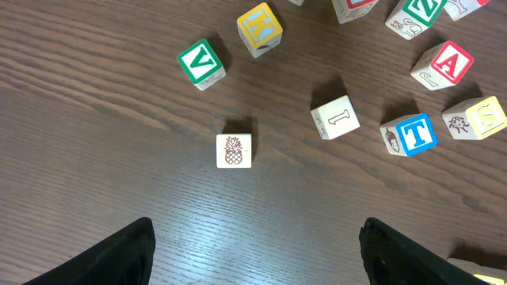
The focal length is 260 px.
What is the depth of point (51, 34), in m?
0.251
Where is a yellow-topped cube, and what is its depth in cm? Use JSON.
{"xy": [259, 28], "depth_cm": 22.0}
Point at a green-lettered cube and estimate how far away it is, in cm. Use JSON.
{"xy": [201, 64], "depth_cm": 22.0}
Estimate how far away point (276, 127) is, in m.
0.253
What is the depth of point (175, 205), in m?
0.256
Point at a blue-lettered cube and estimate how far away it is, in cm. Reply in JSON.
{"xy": [409, 135], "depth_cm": 22.3}
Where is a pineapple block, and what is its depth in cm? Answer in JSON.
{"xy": [234, 142], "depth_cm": 22.3}
